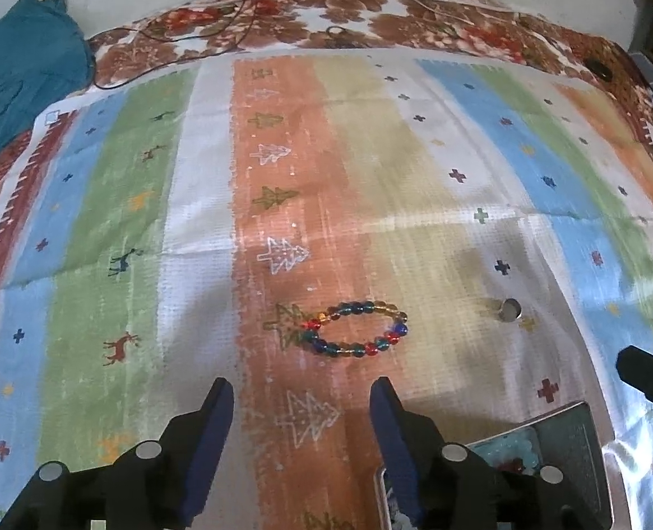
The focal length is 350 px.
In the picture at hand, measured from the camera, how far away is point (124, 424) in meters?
0.195

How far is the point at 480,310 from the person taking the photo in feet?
0.852

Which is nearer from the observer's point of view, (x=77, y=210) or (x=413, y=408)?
(x=413, y=408)

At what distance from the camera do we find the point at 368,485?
0.185 m

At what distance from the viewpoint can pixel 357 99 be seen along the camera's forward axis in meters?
0.427

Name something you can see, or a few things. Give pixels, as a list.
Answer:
- teal garment [14, 79]
- beaded bracelet [353, 329]

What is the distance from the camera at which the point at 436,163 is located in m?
0.354

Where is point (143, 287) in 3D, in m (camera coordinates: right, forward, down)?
(-0.153, 0.259, 0.016)

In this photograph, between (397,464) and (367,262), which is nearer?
(397,464)

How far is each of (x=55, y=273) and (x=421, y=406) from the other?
1.161ft

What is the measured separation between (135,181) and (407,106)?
353 millimetres

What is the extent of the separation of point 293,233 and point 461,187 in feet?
0.594

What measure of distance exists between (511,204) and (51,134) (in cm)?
70.2

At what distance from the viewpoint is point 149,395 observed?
0.685 ft

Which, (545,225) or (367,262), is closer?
(367,262)

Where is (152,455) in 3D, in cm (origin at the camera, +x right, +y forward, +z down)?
(-4.3, 6.8, 4.6)

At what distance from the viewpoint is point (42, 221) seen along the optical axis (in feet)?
1.022

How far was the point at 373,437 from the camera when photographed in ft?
0.679
